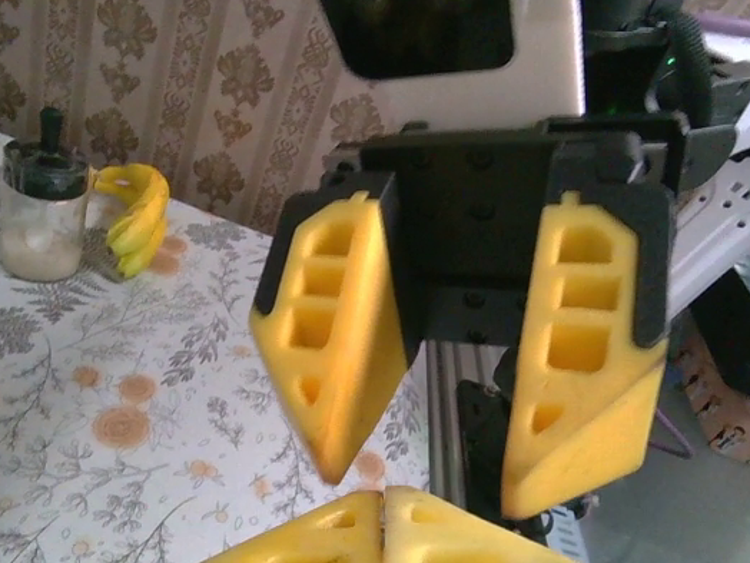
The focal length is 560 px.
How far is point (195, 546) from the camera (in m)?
0.368
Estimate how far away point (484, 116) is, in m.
0.148
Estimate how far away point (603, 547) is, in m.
0.515
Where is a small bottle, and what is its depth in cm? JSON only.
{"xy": [45, 188], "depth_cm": 43.9}
